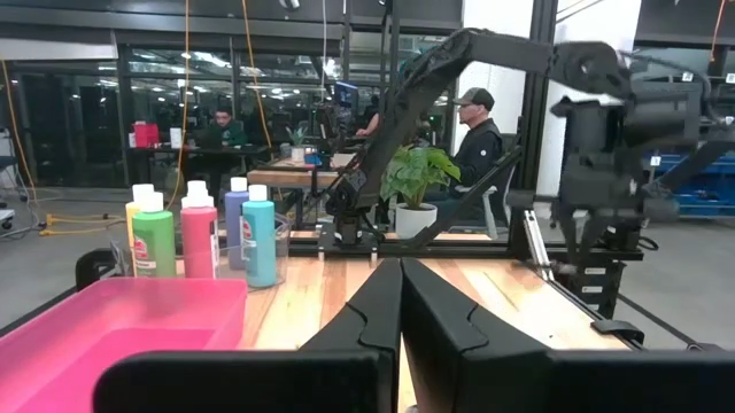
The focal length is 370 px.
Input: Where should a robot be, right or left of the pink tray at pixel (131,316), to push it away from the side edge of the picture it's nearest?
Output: Left
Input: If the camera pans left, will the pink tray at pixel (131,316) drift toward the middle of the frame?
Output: Yes
